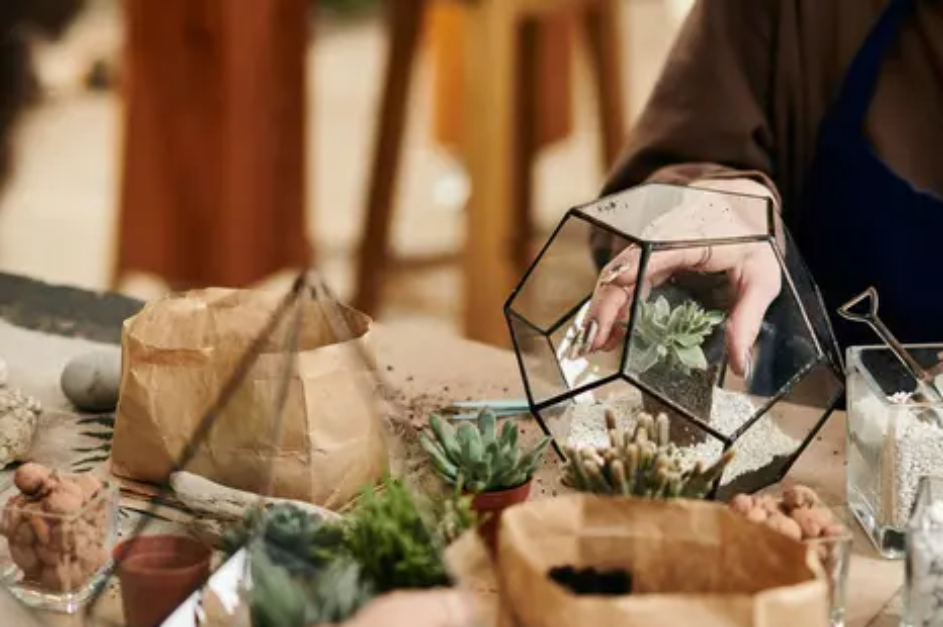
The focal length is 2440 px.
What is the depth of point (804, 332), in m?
1.62
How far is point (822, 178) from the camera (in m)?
1.93
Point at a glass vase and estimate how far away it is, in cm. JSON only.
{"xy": [923, 437], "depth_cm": 149.5}
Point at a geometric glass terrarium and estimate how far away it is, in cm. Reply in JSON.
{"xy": [680, 328], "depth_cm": 158.9}
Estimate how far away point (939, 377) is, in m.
1.55
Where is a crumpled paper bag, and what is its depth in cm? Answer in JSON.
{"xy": [245, 425], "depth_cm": 152.5}
